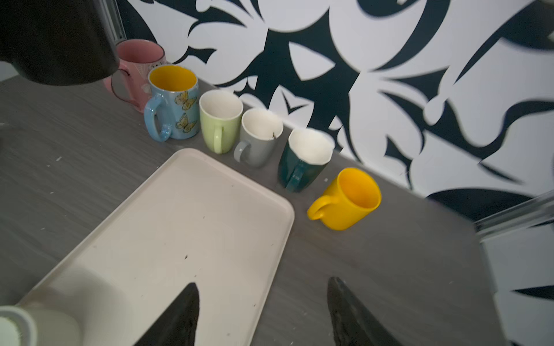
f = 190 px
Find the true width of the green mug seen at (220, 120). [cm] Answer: 7.6 centimeters
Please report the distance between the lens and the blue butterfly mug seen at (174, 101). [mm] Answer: 353 millimeters
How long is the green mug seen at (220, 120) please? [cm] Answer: 12.9 centimeters
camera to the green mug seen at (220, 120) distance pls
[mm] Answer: 347 millimeters
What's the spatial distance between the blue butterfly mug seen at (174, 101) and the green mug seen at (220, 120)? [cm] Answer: 9.1 centimeters
